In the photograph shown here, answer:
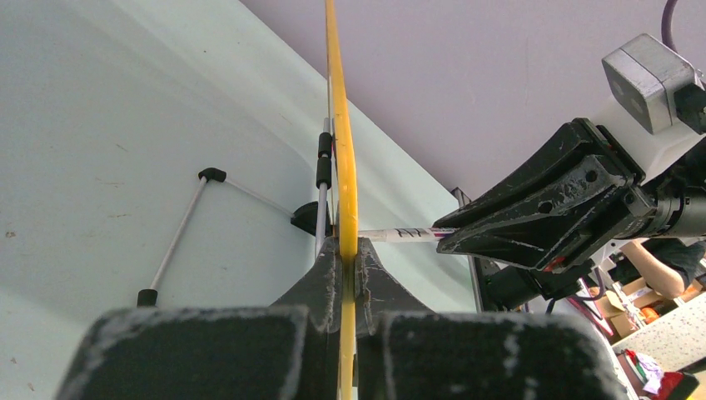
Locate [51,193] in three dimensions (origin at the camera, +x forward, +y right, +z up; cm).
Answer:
(22.9, -19.7, 0.4)

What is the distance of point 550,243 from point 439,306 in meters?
0.248

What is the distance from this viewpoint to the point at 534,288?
0.545 m

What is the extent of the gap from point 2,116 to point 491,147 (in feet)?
2.488

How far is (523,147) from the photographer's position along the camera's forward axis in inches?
30.11

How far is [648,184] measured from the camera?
24.6 centimetres

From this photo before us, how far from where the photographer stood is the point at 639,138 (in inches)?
8.55

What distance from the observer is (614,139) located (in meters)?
0.238

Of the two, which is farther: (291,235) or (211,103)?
(211,103)

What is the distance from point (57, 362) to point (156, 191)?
0.137 meters

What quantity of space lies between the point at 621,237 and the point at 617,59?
0.131 meters

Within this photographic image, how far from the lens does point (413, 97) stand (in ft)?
2.430

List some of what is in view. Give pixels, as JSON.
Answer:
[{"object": "thin wire stand", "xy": [179, 229]}]

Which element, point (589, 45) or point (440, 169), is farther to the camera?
point (440, 169)

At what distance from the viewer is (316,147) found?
0.513m

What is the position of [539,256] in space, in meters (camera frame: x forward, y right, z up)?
(0.266, 0.137, -0.042)

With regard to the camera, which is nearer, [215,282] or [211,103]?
[215,282]

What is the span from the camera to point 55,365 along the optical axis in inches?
7.10
